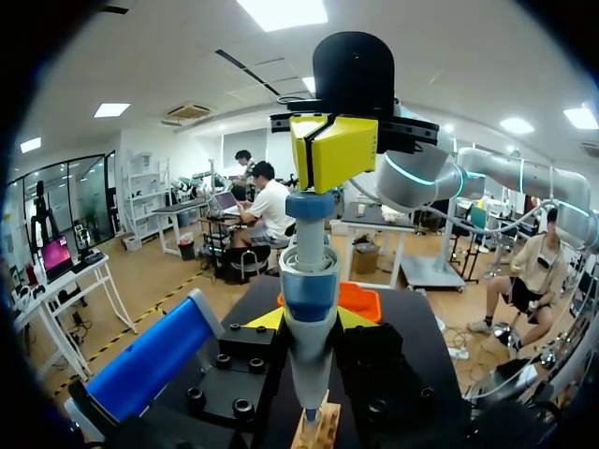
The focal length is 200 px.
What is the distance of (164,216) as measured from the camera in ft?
12.679

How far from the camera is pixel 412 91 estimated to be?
2.204 meters

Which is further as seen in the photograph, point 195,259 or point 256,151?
point 256,151

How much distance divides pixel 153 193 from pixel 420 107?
5828 millimetres

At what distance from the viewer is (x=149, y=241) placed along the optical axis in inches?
126.02

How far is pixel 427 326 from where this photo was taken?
1.640ft

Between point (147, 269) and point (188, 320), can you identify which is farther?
point (147, 269)

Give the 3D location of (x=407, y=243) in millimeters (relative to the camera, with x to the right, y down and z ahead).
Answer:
(1851, 192, 3376)

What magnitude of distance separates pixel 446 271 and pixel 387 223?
4.039ft

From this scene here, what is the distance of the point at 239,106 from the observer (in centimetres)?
329.0

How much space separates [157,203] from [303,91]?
4021 mm

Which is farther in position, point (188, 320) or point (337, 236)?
point (337, 236)

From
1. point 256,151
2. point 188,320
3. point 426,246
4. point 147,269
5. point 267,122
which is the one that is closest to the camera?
point 188,320

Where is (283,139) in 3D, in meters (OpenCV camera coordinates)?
(-0.706, -2.650, 5.159)

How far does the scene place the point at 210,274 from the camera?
7.409 ft

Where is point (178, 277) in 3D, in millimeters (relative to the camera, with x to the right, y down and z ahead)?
(-1676, 569, 2129)

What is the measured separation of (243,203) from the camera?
220.8cm

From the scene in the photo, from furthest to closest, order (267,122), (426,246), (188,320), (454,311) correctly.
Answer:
(267,122)
(426,246)
(454,311)
(188,320)

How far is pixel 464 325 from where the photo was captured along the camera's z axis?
126.5cm

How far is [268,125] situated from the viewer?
4.895 m

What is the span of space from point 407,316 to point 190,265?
2771 mm

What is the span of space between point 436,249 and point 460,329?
218.2 cm

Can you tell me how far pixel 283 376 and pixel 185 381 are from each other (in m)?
0.244
